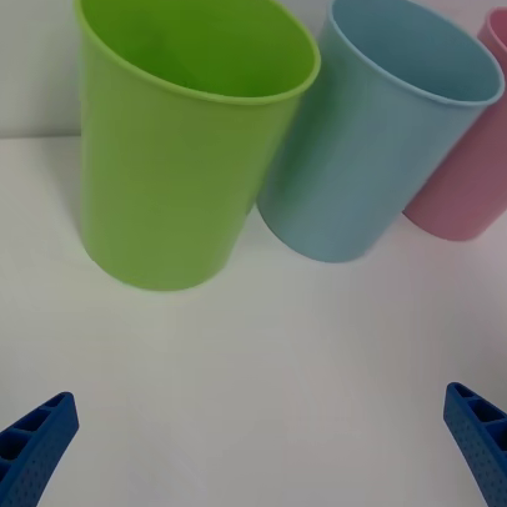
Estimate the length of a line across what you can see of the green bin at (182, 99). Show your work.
Actual size ≈ 14.5 cm
Edges: (83, 126), (290, 119)
Size in the image = √((290 - 83)² + (126 - 119)²) = 207 px
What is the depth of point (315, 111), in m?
0.43
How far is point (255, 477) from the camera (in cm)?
37.9
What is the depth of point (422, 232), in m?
0.61
